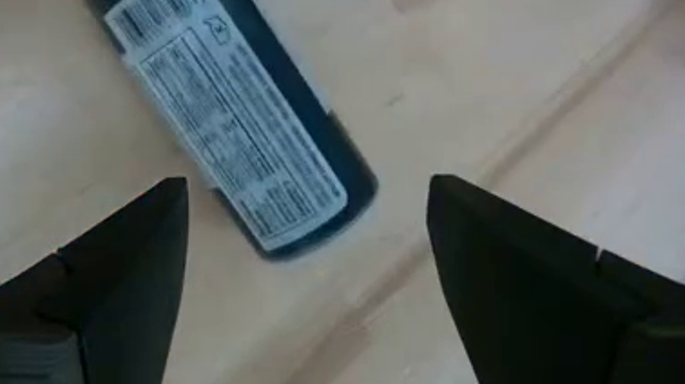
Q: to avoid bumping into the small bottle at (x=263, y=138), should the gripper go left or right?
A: right
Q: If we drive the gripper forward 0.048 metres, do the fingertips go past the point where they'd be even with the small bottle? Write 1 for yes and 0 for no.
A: 1
